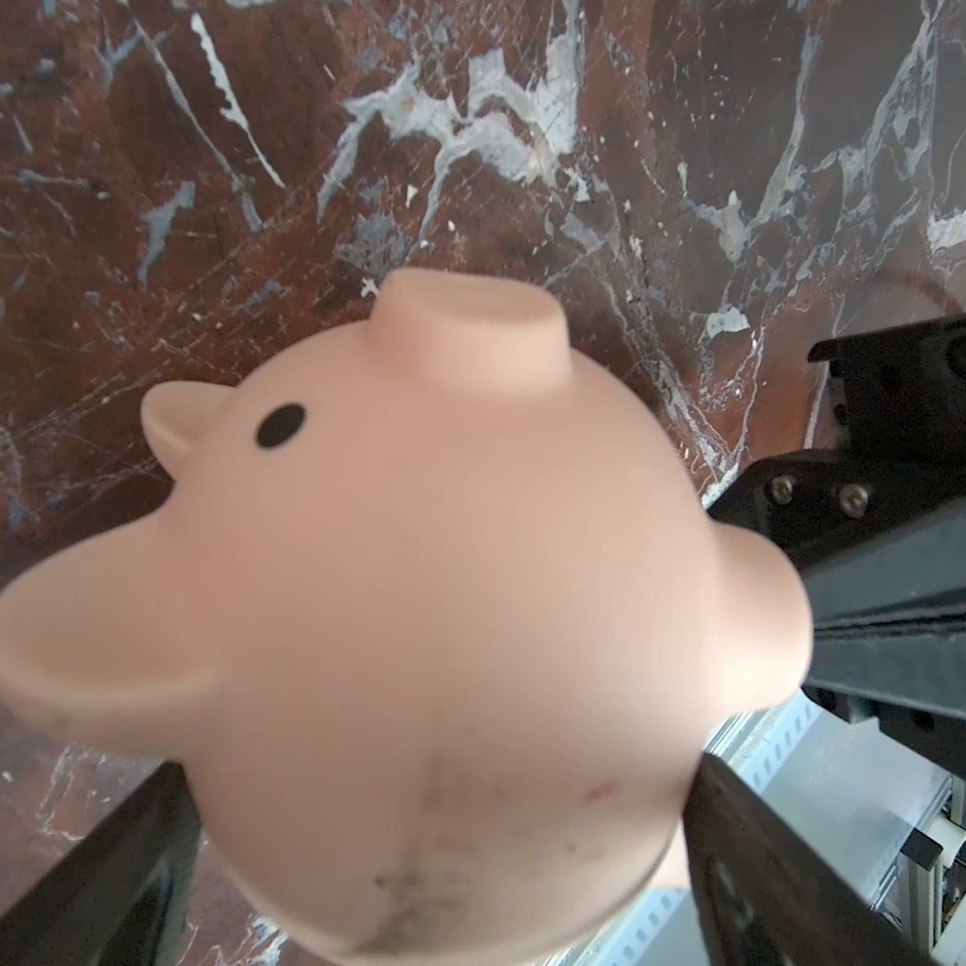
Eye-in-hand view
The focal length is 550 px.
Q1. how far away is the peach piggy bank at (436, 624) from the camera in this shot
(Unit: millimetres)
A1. 64mm

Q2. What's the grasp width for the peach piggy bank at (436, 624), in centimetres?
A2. 11.7cm

